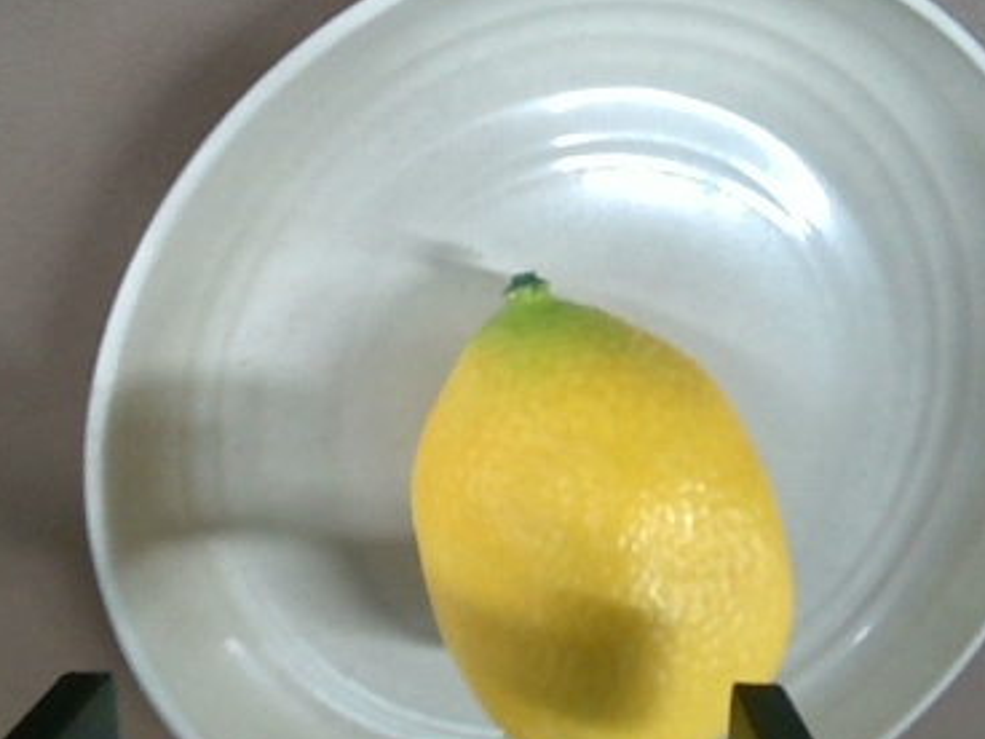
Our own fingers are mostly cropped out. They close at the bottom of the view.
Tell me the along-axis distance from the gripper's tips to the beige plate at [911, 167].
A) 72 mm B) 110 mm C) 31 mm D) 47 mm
D)
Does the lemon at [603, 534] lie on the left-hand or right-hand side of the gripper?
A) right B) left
A)
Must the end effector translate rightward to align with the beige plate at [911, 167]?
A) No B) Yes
B)
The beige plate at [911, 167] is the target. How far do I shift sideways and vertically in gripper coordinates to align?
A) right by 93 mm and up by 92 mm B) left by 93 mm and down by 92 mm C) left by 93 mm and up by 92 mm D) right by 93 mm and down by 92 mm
A)
